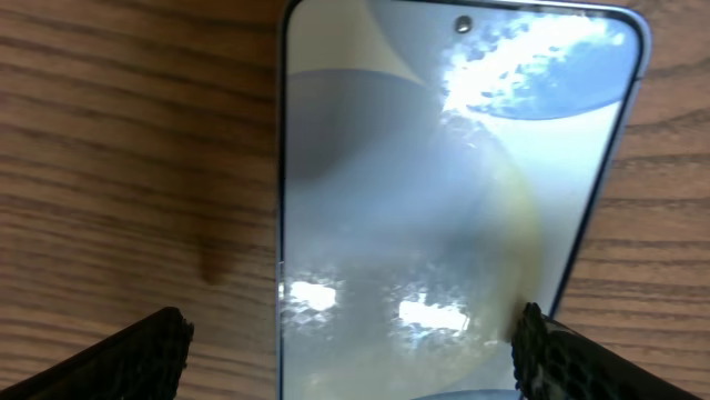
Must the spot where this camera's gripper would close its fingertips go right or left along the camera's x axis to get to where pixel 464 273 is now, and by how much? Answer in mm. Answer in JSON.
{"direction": "right", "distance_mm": 29}

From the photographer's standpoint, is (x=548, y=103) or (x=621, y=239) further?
(x=621, y=239)

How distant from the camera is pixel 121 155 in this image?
0.096 meters

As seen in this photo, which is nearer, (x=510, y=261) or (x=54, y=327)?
(x=510, y=261)

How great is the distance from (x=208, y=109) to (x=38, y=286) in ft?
0.279

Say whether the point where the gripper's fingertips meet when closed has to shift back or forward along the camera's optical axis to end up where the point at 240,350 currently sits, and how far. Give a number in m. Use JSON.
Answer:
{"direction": "forward", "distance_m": 0.024}

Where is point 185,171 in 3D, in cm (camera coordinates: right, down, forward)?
(-4.6, -0.8, 9.7)

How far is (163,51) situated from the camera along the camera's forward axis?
8.6 cm

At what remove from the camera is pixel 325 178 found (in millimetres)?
87

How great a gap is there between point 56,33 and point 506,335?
0.455 feet

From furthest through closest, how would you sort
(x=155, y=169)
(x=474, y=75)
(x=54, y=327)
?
(x=54, y=327) → (x=155, y=169) → (x=474, y=75)

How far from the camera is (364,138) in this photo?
0.083m

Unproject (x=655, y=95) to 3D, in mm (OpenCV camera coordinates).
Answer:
(71, -25, 84)

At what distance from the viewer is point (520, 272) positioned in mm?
92

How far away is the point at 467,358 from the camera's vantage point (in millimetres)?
103

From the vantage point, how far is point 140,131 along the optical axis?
93 millimetres

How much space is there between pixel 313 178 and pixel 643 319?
0.350ft

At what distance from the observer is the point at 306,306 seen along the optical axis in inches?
3.98

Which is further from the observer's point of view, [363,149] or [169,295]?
[169,295]

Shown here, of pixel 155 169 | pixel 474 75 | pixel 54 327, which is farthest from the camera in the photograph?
pixel 54 327

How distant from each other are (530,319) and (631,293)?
3.7 cm

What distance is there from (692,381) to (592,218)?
7.1cm

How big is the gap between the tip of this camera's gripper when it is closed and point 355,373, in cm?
2.3

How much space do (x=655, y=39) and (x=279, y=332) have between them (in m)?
0.120

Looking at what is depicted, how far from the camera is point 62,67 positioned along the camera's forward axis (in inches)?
3.51

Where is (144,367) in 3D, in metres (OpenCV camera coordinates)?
(-0.046, 0.036, 0.078)

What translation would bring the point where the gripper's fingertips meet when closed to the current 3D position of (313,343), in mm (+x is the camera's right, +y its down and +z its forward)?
(-11, 8, 11)
